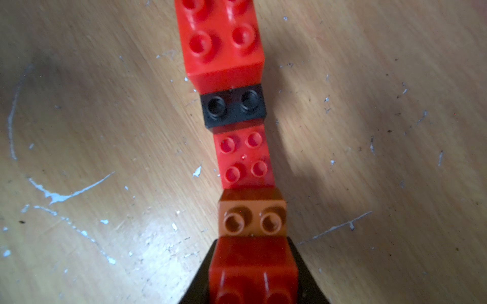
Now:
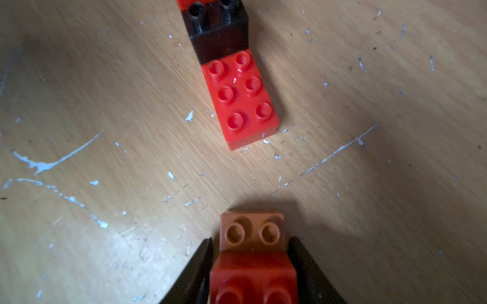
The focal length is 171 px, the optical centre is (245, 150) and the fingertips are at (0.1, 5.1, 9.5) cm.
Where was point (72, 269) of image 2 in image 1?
[84, 294]
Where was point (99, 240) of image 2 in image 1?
[108, 273]
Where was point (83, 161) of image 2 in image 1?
[94, 199]
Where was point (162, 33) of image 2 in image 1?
[178, 73]
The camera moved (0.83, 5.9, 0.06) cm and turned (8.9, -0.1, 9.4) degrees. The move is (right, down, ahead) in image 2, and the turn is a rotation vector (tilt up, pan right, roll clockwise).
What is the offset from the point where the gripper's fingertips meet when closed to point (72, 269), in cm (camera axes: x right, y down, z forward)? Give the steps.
In image 1: (84, 294)
Lens distortion: small
Without the rotation = (84, 294) rotated by (-8.9, 0.1, -9.4) degrees = (88, 377)
Disparity in y = 377 − 269 = 108 px
Pixels from centre = 377 − 150 = 227 px
Depth = (focal length × move down − pixels from centre × move ahead) / disparity = (171 × 5.9 − 227 × 0.06) / 108 = (1008.9 − 13.62) / 108 = 995.28 / 108 = 9.2 cm
Right of the camera ≈ -9.4 cm
Down from the camera ≈ 6.0 cm
From the fingertips = (right, down, depth) − fingertips = (-9.4, 6.0, 9.2) − (0.1, 5.1, 9.5) = (-9.5, 0.9, -0.3) cm
Is that point where the fingertips would close? no
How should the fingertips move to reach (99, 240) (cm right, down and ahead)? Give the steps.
In image 1: (108, 273)
Lens distortion: small
Without the rotation = (108, 273) rotated by (-8.9, 0.1, -9.4) degrees = (115, 344)
Disparity in y = 344 − 240 = 104 px
Pixels from centre = 344 − 150 = 194 px
Depth = (focal length × move down − pixels from centre × move ahead) / disparity = (171 × 5.9 − 194 × 0.06) / 104 = (1008.9 − 11.64) / 104 = 997.26 / 104 = 9.6 cm
Right of the camera ≈ -8.3 cm
Down from the camera ≈ 4.7 cm
From the fingertips = (right, down, depth) − fingertips = (-8.3, 4.7, 9.6) − (0.1, 5.1, 9.5) = (-8.4, -0.4, 0.1) cm
Is that point where the fingertips would close? no
